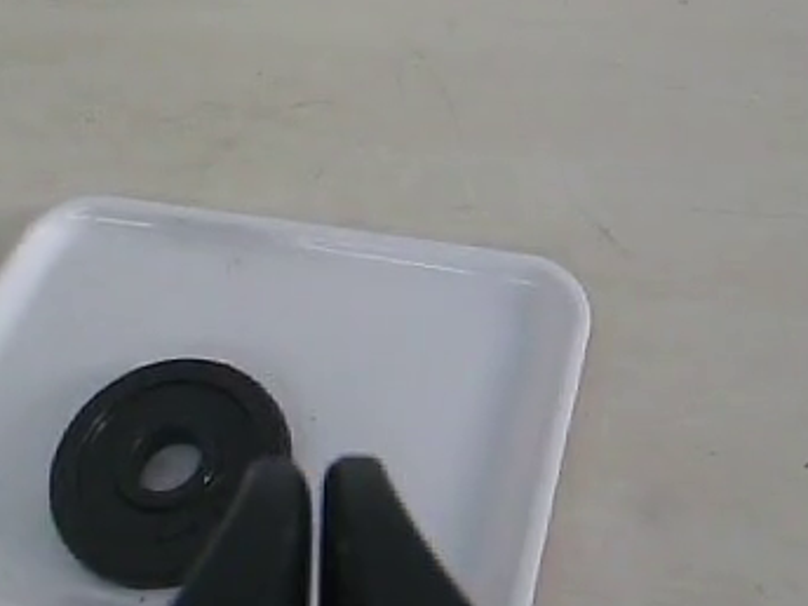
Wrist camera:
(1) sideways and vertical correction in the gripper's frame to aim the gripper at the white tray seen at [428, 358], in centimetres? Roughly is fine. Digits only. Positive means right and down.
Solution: (+4, +14)
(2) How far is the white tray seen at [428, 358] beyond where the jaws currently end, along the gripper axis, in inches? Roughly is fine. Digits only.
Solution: 12
